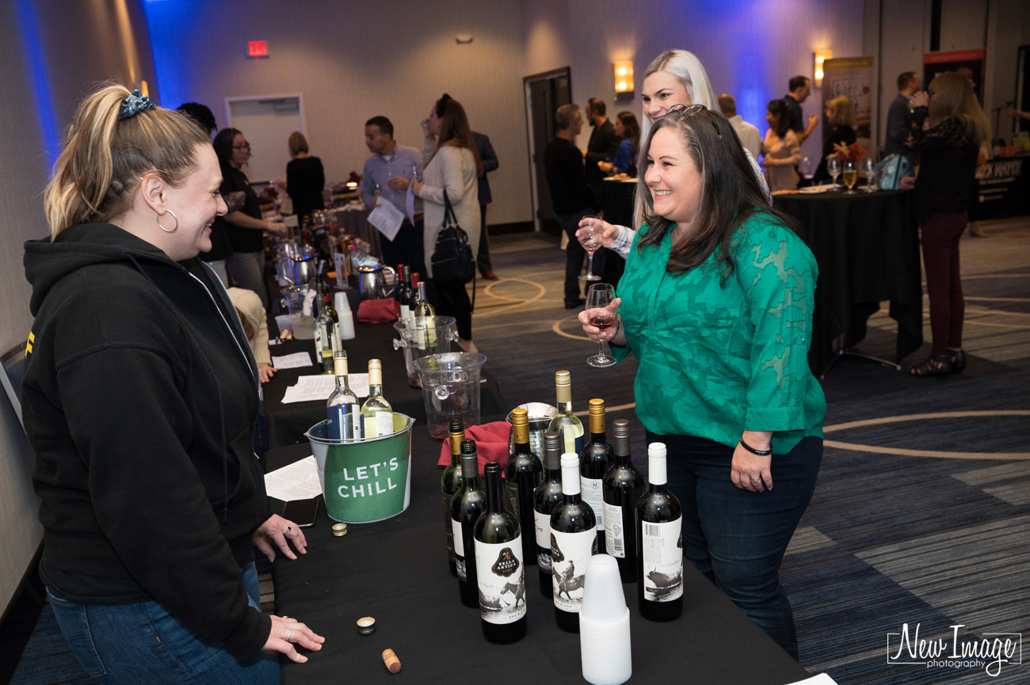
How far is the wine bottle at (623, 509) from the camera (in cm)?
129.2
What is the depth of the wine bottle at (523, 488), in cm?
137.1
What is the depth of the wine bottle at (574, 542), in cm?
115.7
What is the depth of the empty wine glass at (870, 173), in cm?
492.6
